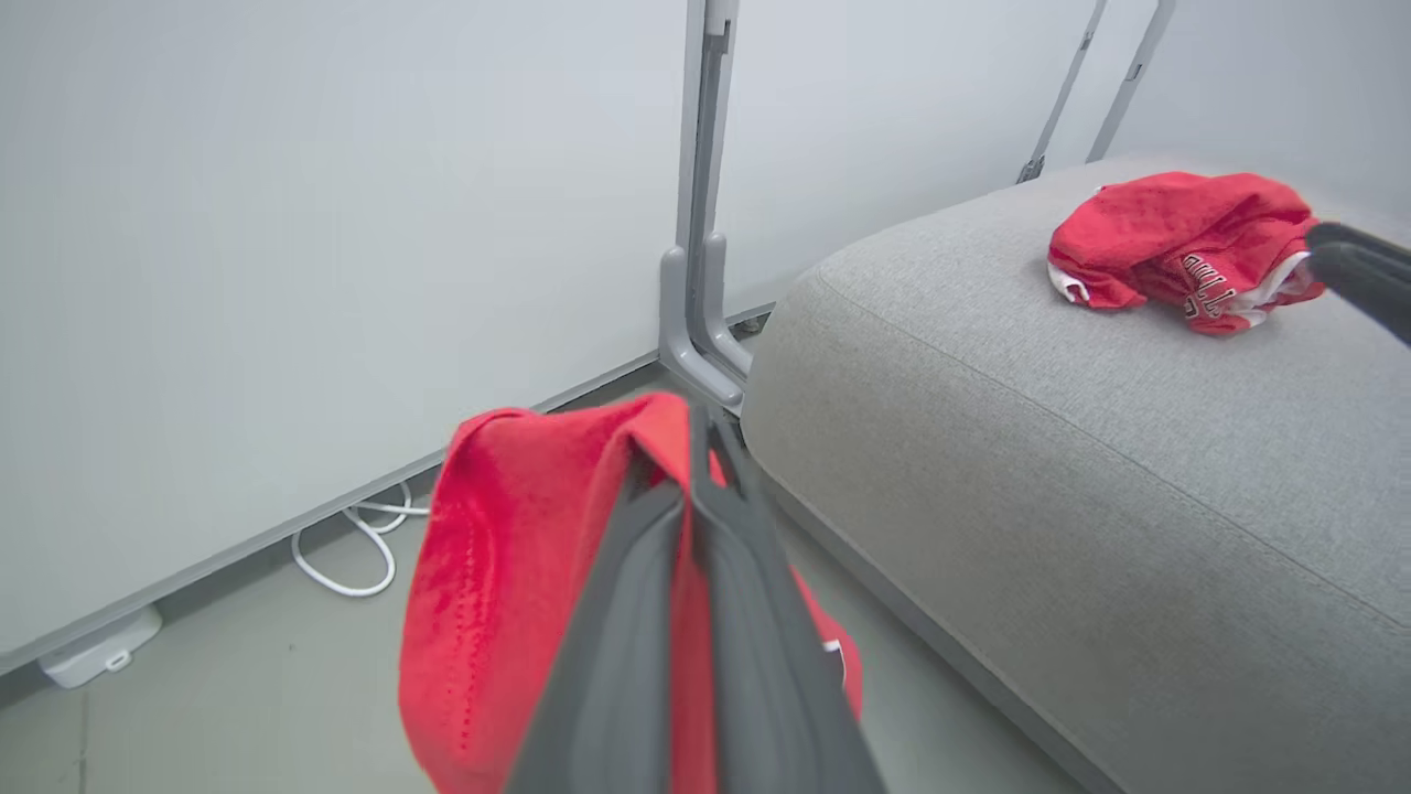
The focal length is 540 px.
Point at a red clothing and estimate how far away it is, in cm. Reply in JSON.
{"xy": [1183, 238], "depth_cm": 37.8}
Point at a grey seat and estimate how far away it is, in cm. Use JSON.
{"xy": [1099, 486], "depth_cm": 34.1}
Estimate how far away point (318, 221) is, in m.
0.437
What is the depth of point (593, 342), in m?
0.728
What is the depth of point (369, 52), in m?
0.403
